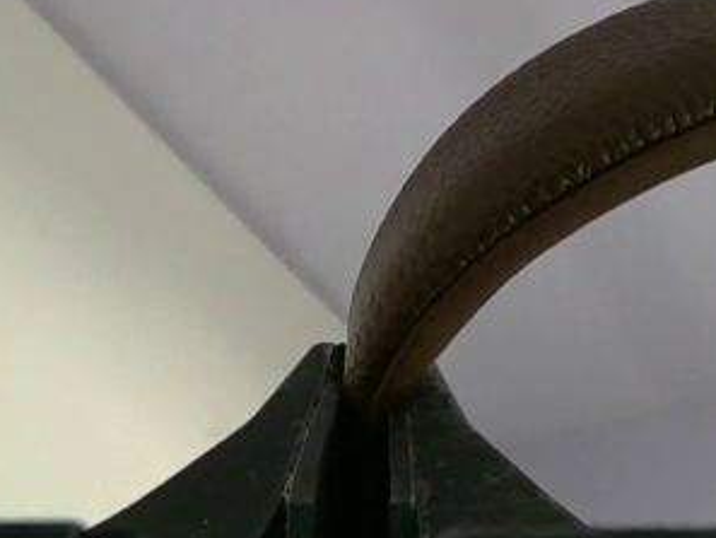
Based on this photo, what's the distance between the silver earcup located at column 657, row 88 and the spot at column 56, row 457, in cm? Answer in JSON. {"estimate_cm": null}
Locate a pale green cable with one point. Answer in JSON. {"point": null}
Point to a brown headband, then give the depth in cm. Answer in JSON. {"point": [714, 59], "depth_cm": 9.9}
